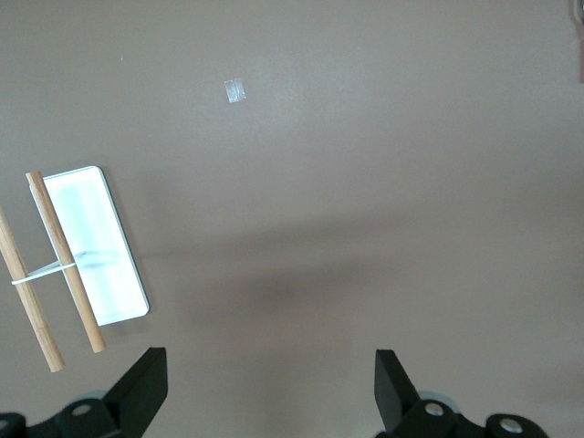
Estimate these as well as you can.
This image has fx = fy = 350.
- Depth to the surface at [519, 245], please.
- I'd estimate 21.9 inches.
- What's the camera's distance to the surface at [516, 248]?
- The depth is 22.0 inches.
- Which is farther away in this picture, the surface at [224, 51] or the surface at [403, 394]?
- The surface at [224, 51] is more distant.
